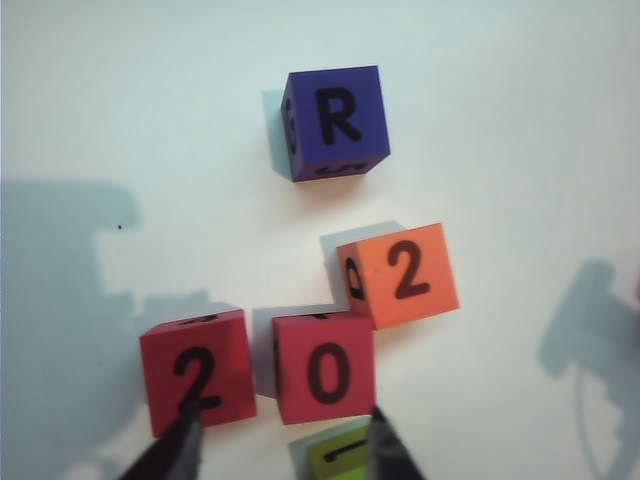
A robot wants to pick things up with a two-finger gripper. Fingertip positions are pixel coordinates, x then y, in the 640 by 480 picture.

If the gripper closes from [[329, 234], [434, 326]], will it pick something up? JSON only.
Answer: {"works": true}

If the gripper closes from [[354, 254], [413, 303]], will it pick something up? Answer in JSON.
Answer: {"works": false, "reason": "too_narrow"}

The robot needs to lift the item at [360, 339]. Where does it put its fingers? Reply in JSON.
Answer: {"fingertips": [[326, 292], [381, 341]]}

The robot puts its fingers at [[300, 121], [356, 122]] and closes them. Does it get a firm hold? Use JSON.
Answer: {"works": false, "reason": "too_narrow"}

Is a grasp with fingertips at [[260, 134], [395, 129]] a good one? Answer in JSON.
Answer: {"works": true}

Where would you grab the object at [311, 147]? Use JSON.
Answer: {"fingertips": [[328, 62], [332, 199]]}

